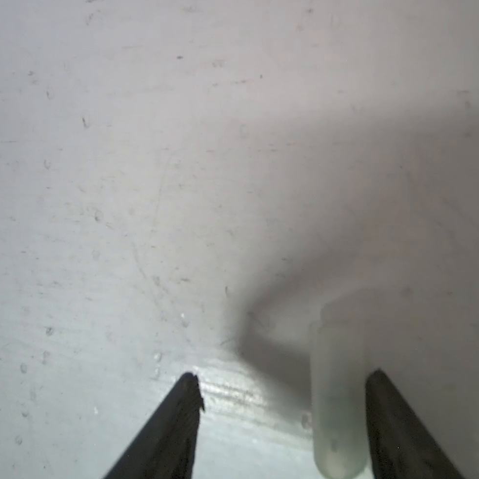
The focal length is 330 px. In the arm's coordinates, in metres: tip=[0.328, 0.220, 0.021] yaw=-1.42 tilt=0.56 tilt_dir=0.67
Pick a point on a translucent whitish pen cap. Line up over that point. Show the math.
Translucent whitish pen cap: at (339, 353)
Spot straight below the gripper: (291, 369)
Offset right in the image ≈ 0.015 m
Offset up in the image ≈ 0.007 m
Image right, in the arm's axes = (cos(yaw), sin(yaw)) = (cos(-1.42), sin(-1.42)) = (0.150, -0.989)
Image up, in the arm's axes = (-sin(yaw), cos(yaw)) = (0.989, 0.150)
Move = offset right · image right + offset up · image up = 0.015 · (0.150, -0.989) + 0.007 · (0.989, 0.150) = (0.009, -0.014) m
Target = tip + move = (0.328, 0.220) + (0.009, -0.014) = (0.337, 0.206) m
Length of the move = √(0.009² + (-0.014)²) = 0.017 m
Lined up already (within 0.02 m)? 0.017 < 0.02, so yes
